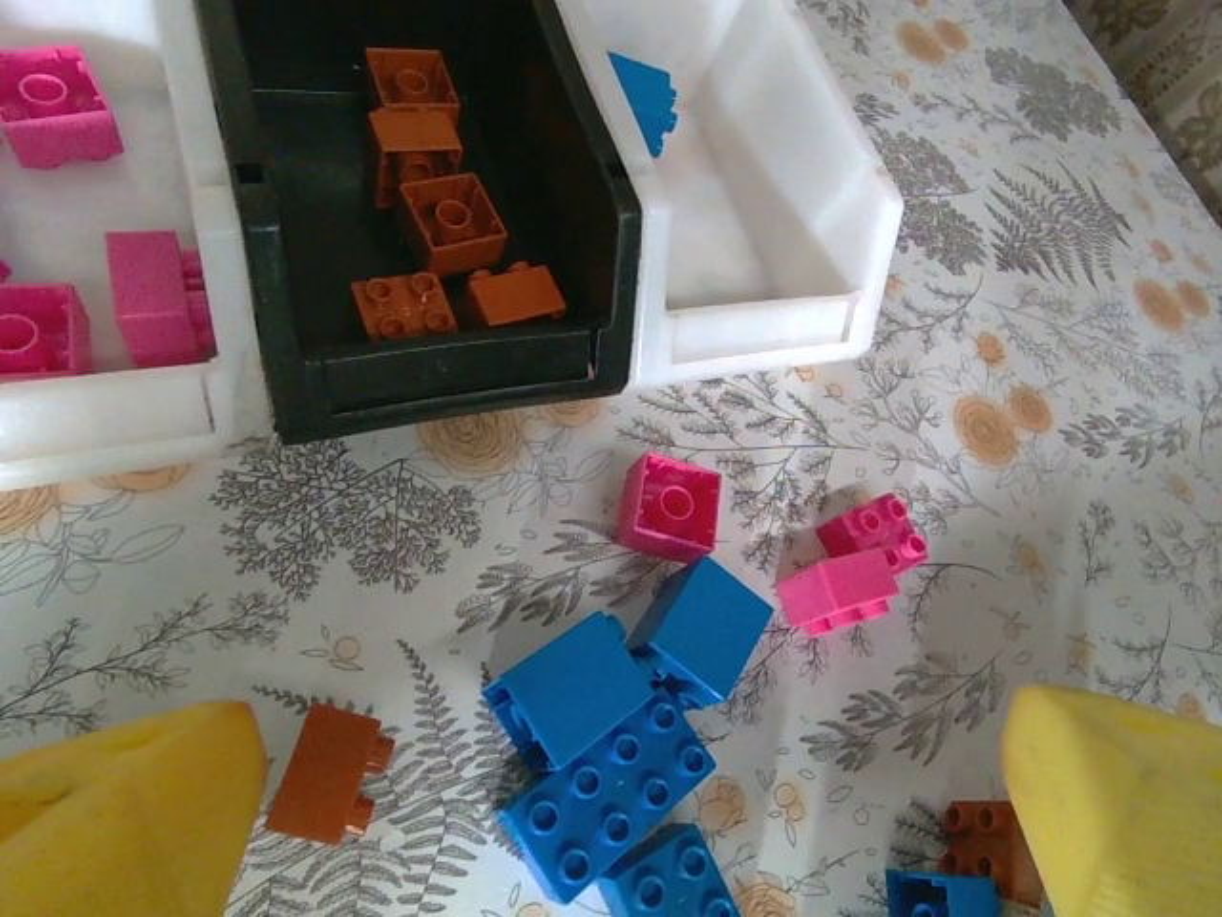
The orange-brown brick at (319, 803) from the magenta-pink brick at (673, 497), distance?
~14.8 cm.

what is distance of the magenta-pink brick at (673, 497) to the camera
~27.3 cm.

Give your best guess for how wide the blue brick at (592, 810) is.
~3.0 cm.

